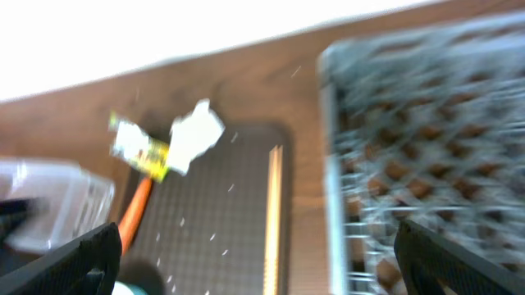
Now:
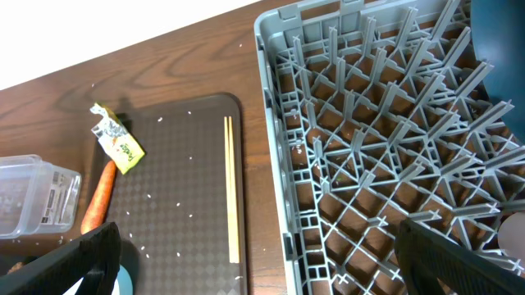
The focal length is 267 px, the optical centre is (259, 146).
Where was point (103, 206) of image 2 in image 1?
[134, 225]
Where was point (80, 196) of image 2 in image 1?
[112, 212]
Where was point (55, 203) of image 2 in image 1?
[87, 216]
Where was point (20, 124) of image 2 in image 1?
[64, 124]
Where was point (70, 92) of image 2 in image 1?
[114, 98]
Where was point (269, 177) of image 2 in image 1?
[319, 225]
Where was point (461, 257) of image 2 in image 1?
on the gripper
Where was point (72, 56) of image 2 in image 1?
[122, 62]
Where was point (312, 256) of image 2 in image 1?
out of view
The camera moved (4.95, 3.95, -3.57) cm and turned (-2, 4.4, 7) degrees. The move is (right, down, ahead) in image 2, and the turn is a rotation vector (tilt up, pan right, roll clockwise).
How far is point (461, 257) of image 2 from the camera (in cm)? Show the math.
In image 1: it moves with the camera, so can't triangulate
Depth by eye ≈ 6.5 cm
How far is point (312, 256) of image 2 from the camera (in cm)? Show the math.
In image 1: out of view, so can't triangulate
Depth by eye ≈ 36.9 cm
